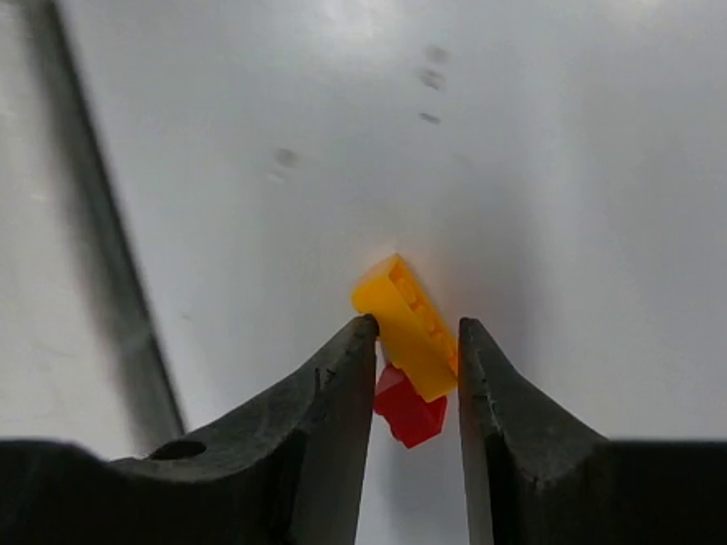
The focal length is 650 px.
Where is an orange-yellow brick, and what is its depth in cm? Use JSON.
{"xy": [419, 347], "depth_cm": 14.5}
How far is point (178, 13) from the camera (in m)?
0.146
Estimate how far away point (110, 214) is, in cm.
16.2
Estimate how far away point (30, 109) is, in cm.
15.1
